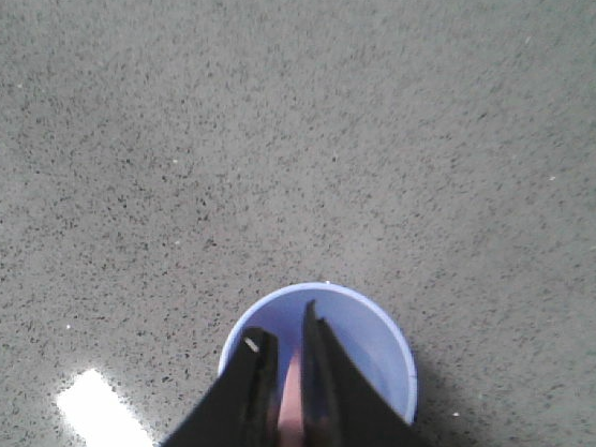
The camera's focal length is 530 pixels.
Distance of the spot at [353, 393] from camera < 2 inches? Yes or no? Answer: no
Distance of the spot at [211, 404] from camera < 7 inches? Yes or no? Answer: yes
Distance of the spot at [165, 291] from camera < 5.6 inches? Yes or no? Answer: no
Distance of the spot at [183, 237] from camera < 30 inches? Yes or no? Answer: yes
Distance of the spot at [396, 189] from camera < 30 inches? Yes or no? Answer: yes
Distance of the spot at [31, 443] from camera < 6.1 inches? Yes or no? Answer: no
Give the depth of the spot at [524, 331] relative to the camera. Answer: 12.9 inches.
Between the spot at [524, 331] and the spot at [353, 393], how far is it? Answer: Roughly 10.9 inches in a straight line.
